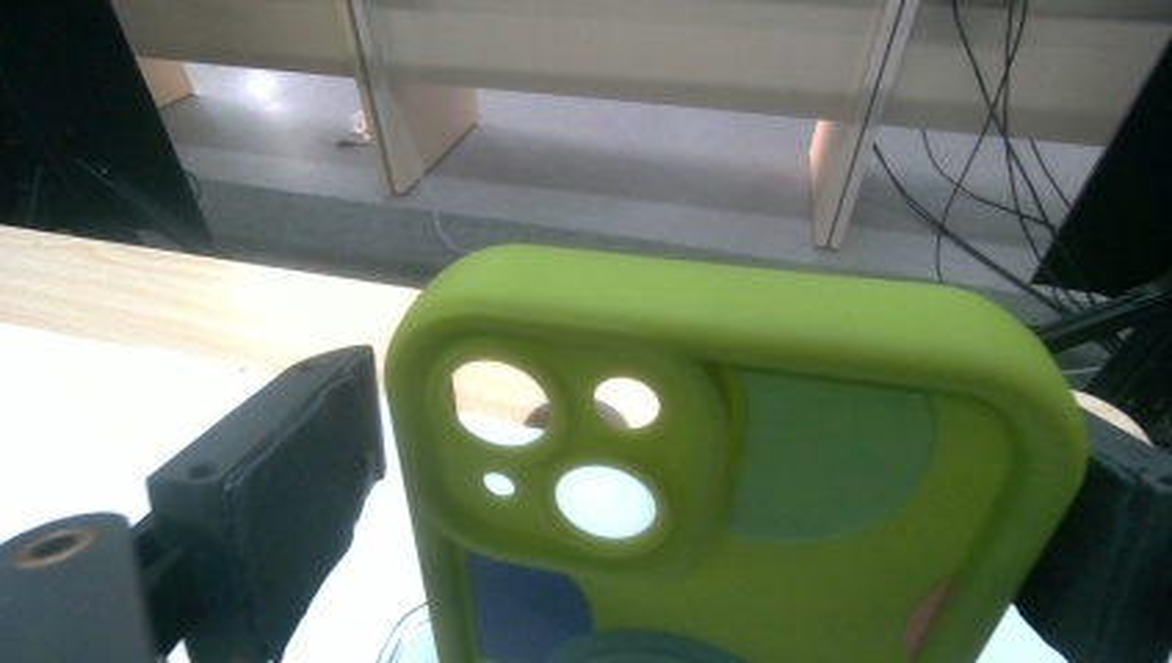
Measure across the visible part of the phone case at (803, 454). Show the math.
Real size ≈ 6.5 cm
Opposite edges: (402, 454), (1084, 454)
Apparent size = 1084 − 402 = 682 px
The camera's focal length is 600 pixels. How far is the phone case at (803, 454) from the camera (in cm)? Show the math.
Distance from the camera = focal length × real size ÷ apparent size = 600 × 6.5 ÷ 682 = 5.7 cm
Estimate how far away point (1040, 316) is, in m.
1.293
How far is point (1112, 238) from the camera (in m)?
1.018
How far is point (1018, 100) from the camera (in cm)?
118.2
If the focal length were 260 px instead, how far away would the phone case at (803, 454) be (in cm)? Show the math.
Distance from the camera = focal length × real size ÷ apparent size = 260 × 6.5 ÷ 682 = 2.5 cm
